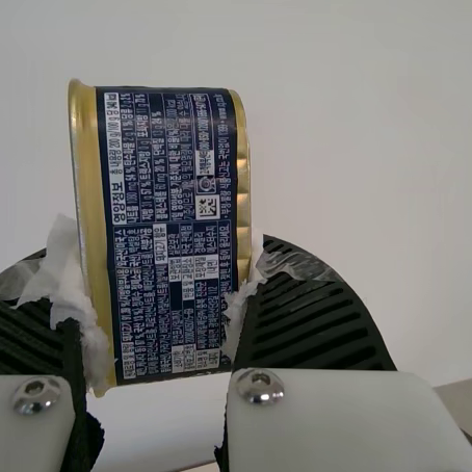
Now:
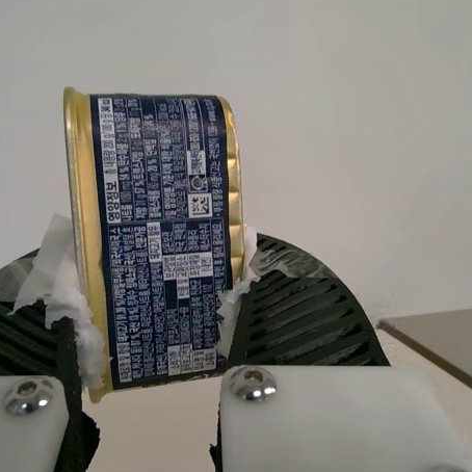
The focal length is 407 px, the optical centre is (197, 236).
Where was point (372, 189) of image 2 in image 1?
[425, 284]
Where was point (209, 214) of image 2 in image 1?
moved
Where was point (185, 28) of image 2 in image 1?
[265, 167]
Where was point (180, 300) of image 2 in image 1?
moved
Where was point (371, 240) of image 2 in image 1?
[422, 327]
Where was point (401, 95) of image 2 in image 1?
[455, 200]
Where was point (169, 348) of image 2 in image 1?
moved
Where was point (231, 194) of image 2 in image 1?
moved
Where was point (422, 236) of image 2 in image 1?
[469, 318]
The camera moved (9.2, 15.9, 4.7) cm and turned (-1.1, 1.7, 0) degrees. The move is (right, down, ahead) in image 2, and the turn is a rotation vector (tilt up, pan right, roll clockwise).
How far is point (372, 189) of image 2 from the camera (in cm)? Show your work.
Match in image 1: (425, 284)
Lens distortion: small
With the camera's turn undone = (425, 284) rotated by (1.1, -1.7, 0) degrees = (409, 275)
Shift in y = 275 − 189 = 86 px
Pixels from centre = 275 − 236 = 39 px
Depth = (focal length × move down − pixels from centre × move ahead) / shift = (407 × 15.9 − 39 × 4.7) / 86 = (6471.3 − 183.3) / 86 = 6288 / 86 = 73.1 cm
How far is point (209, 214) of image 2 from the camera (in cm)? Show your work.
Match in image 1: it moved, so can't triangulate
Depth ≈ 10.7 cm
